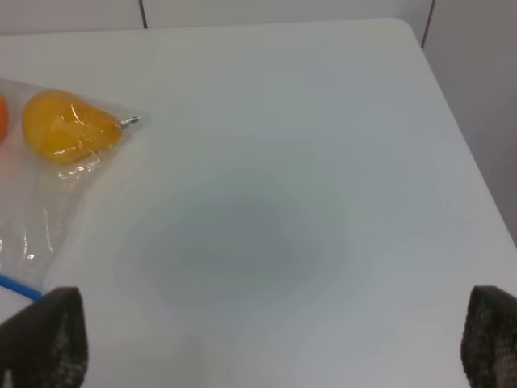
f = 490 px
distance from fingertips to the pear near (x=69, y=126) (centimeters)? roughly 40.8 centimeters
